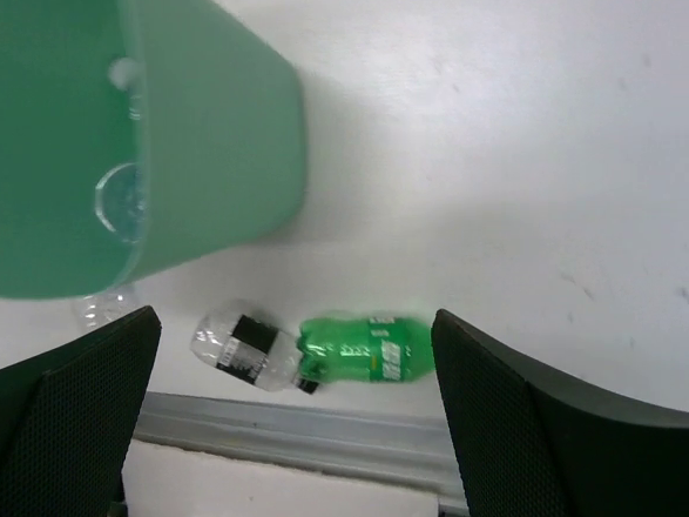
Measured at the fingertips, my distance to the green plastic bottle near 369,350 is 272 millimetres.
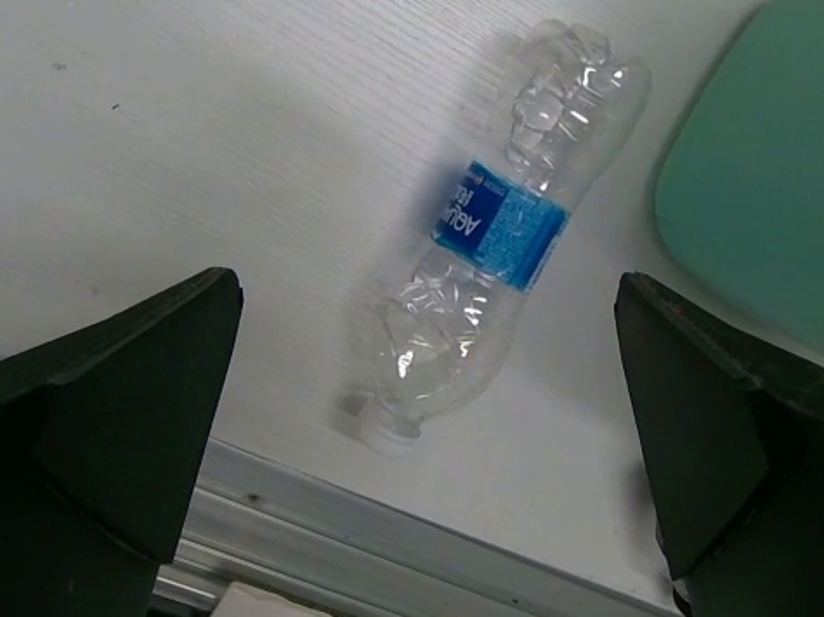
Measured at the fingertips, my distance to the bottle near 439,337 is 224 millimetres.
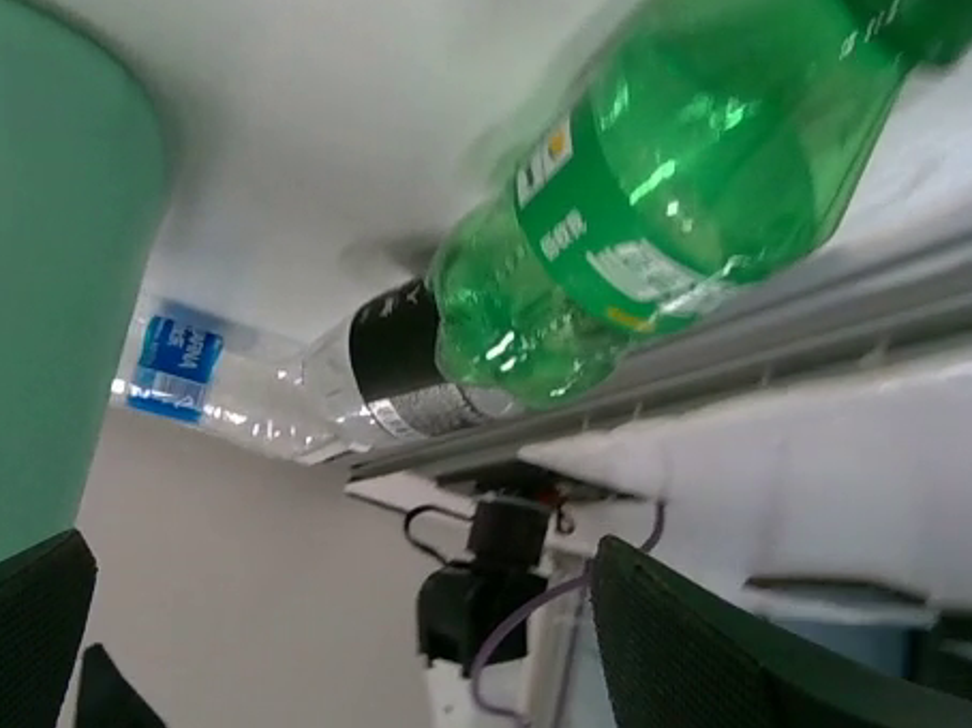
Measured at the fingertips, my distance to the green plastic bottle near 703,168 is 99 millimetres.
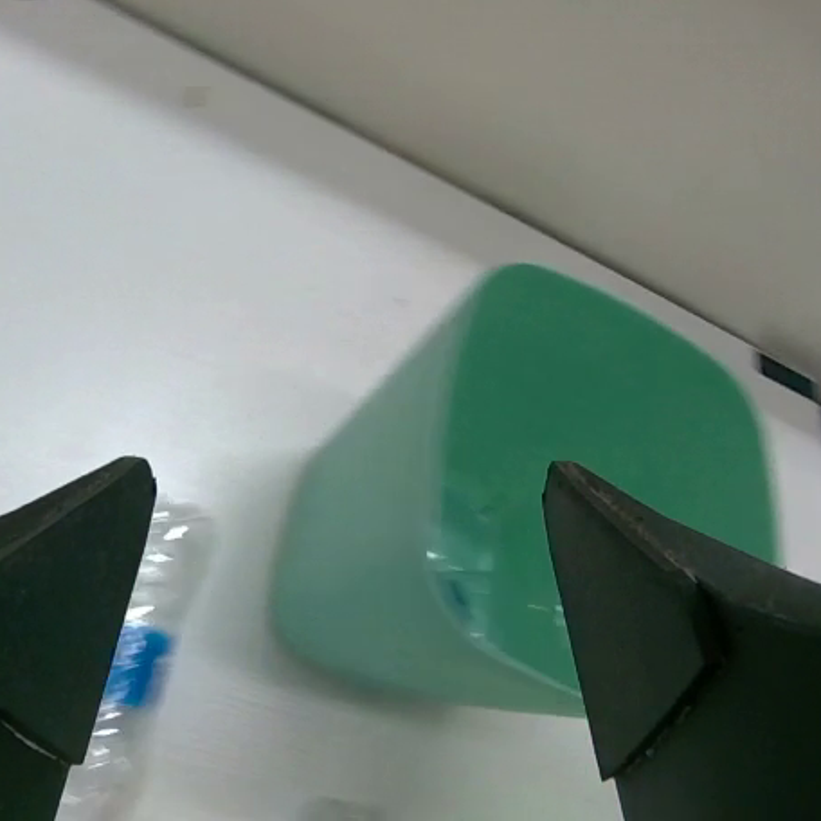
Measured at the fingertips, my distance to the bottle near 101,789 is 376 millimetres.
